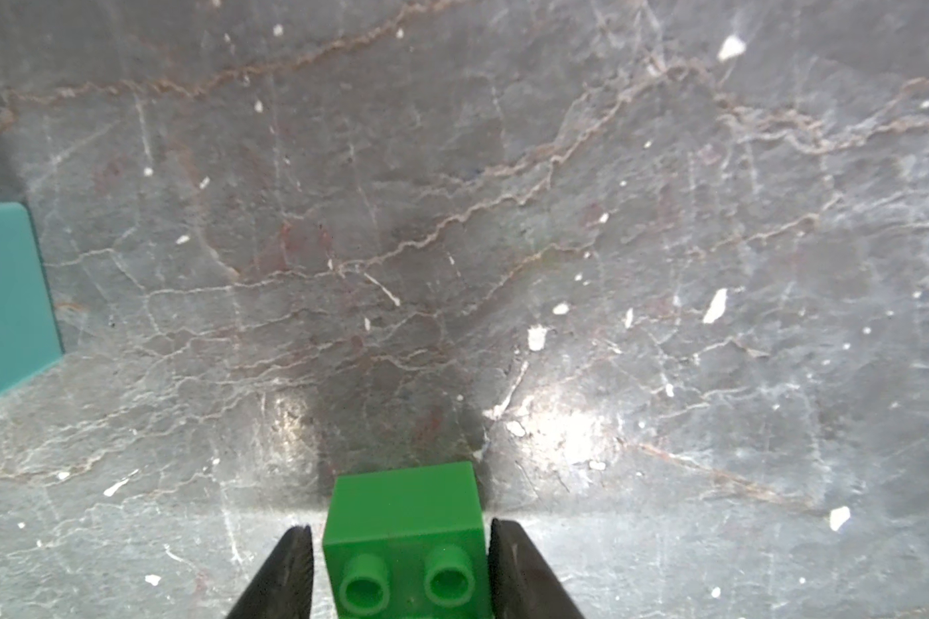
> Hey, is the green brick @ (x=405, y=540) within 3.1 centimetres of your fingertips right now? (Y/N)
Y
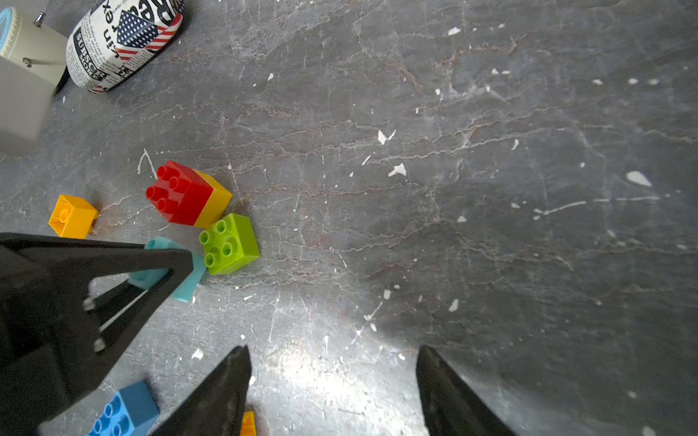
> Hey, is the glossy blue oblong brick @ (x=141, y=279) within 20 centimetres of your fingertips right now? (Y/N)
Y
